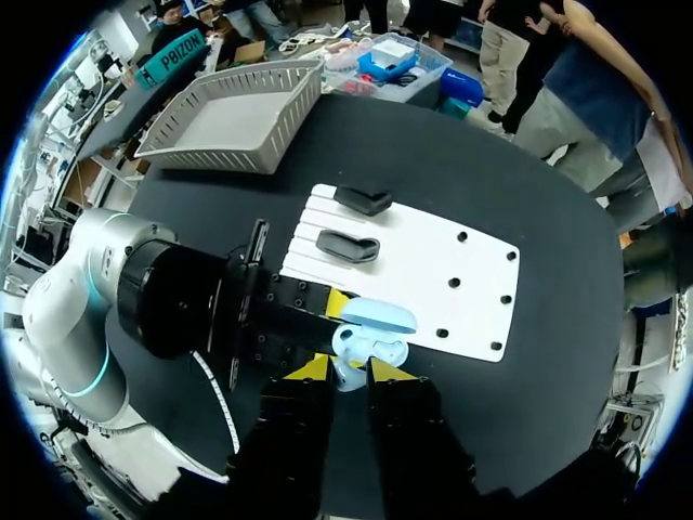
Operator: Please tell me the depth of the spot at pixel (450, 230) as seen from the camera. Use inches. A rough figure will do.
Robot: Roughly 10 inches
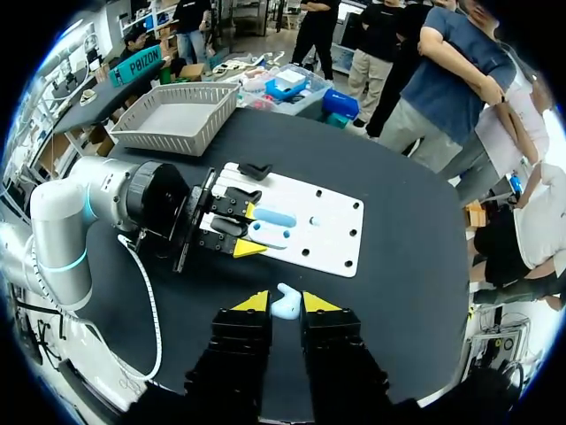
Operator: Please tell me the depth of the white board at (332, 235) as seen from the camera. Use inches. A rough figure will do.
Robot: Roughly 13 inches
